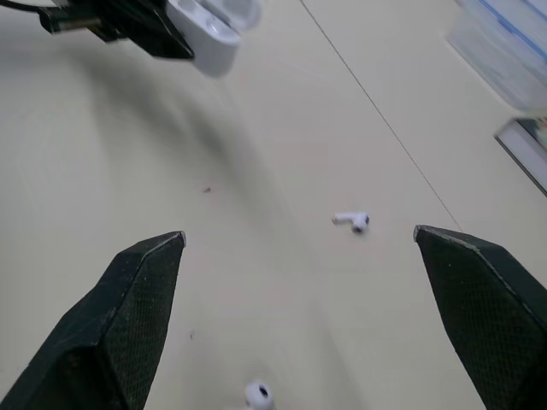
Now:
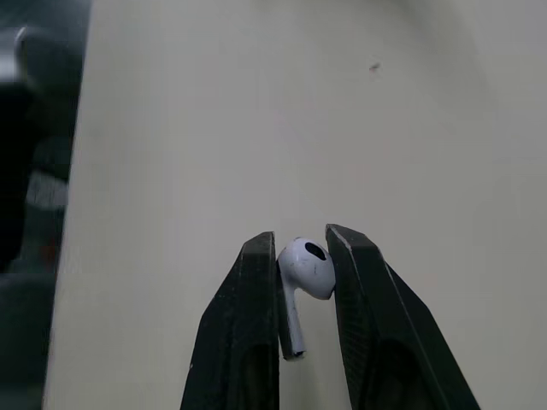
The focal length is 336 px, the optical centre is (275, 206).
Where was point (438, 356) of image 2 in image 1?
on the gripper
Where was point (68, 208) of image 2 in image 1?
out of view
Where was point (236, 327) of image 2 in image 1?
on the gripper
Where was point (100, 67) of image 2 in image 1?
out of view
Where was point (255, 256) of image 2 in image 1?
on the gripper
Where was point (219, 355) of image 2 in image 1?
on the gripper
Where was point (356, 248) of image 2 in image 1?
on the gripper
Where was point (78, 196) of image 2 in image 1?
out of view
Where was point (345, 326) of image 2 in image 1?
on the gripper
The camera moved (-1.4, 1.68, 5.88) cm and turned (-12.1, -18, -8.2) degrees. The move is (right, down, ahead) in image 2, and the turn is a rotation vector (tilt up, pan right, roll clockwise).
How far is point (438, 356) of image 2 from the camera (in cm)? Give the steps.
Match in image 1: it moves with the camera, so can't triangulate
Depth by eye ≈ 5.8 cm
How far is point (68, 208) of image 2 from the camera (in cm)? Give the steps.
Match in image 1: out of view, so can't triangulate
Depth by eye ≈ 15.1 cm
